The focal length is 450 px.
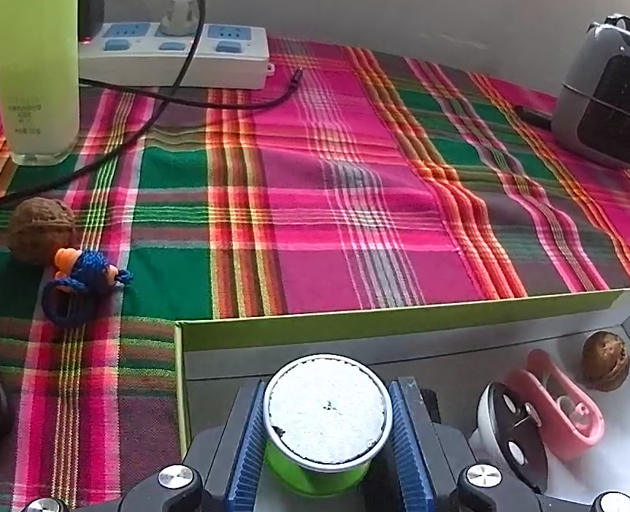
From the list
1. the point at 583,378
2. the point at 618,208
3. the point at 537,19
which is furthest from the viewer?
the point at 537,19

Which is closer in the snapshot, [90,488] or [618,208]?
[90,488]

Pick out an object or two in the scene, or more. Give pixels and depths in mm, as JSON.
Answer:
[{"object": "small blue knitted toy", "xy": [79, 284], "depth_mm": 149}, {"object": "plaid-covered worktop", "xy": [401, 196], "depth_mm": 246}, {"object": "green bottle", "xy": [36, 21], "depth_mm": 160}, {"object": "white lid", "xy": [328, 413], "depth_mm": 108}]

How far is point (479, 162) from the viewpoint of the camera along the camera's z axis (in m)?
0.308

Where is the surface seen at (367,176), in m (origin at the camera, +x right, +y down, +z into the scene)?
(0.029, -0.045, 0.247)

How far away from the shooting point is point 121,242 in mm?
187

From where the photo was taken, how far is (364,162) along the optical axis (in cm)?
27.1

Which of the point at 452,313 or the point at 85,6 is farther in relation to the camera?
the point at 85,6

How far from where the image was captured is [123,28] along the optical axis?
0.990ft

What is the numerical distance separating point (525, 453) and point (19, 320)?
0.645ft

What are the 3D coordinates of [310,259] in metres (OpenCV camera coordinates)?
(-0.002, 0.002, 0.202)

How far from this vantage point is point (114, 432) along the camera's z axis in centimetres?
13.1

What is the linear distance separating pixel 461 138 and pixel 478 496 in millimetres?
302

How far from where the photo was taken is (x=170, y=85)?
0.946 feet

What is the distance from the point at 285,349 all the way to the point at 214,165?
12.4cm

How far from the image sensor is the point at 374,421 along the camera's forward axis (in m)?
0.107

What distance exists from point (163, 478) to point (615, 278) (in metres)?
0.289

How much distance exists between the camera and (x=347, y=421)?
107mm
